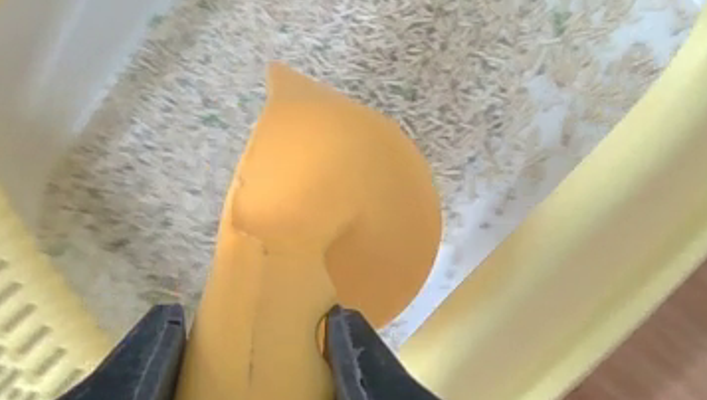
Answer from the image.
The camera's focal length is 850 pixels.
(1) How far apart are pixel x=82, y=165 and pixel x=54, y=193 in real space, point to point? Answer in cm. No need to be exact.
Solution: 2 cm.
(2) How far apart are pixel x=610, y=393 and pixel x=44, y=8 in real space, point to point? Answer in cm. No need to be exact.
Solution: 30 cm.
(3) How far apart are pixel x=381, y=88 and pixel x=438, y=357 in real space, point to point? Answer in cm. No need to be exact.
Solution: 18 cm.
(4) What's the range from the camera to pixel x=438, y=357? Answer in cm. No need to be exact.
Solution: 22 cm.
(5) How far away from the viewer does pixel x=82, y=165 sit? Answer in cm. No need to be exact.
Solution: 43 cm.
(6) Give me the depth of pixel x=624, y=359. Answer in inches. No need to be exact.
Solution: 14 in.
